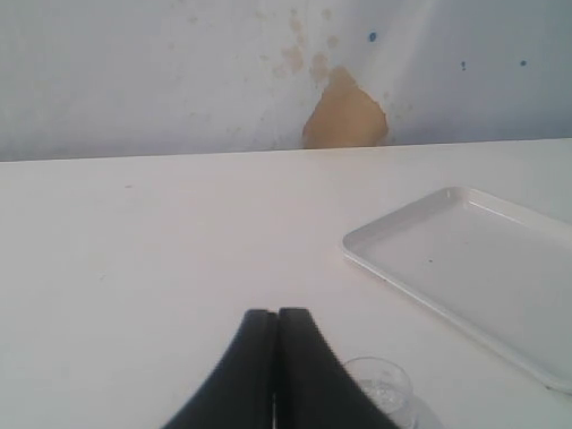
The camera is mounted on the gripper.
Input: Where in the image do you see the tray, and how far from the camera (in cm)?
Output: (475, 266), 47.5cm
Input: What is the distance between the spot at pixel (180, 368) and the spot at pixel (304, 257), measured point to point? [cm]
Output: 15.9
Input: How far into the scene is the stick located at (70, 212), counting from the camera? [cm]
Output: no stick visible
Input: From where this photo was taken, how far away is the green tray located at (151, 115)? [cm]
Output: not in the image
